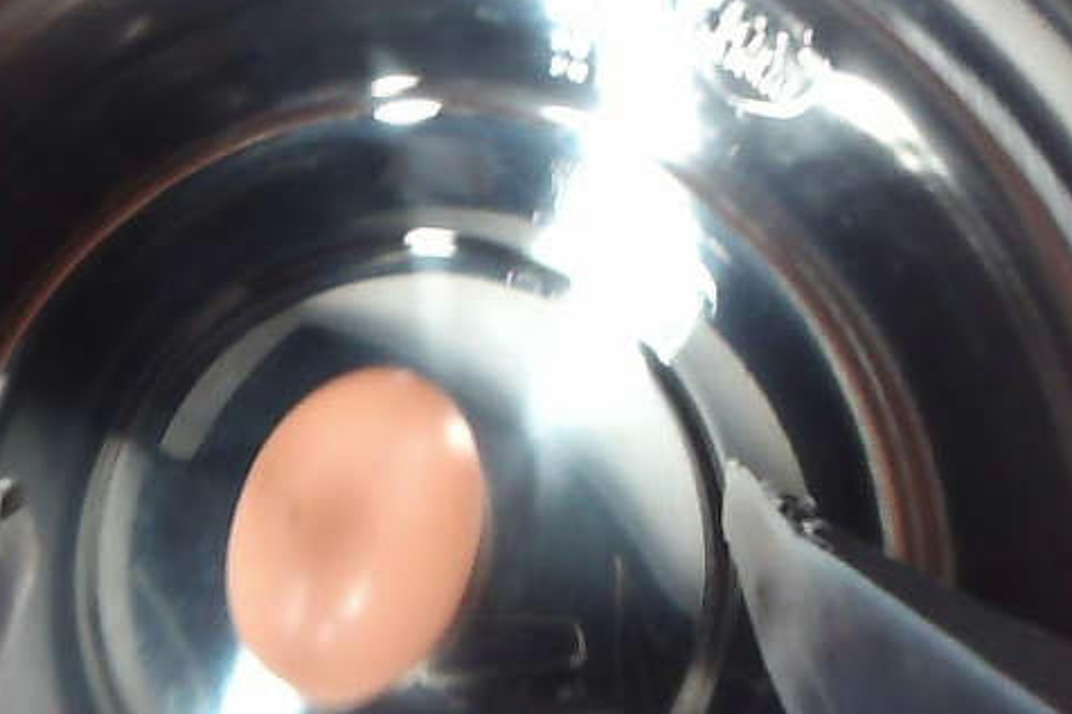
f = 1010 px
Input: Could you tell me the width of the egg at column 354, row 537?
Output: 4.3 centimeters.
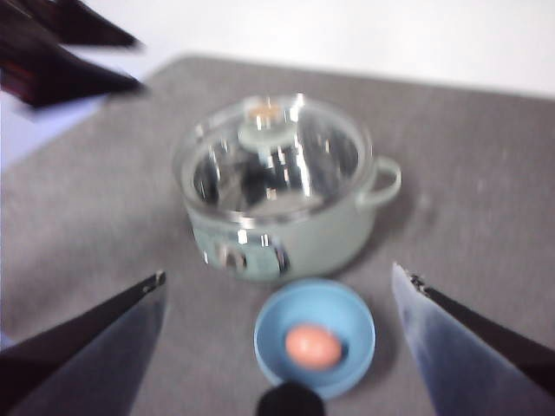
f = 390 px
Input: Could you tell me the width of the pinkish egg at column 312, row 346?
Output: 5.9 centimeters.
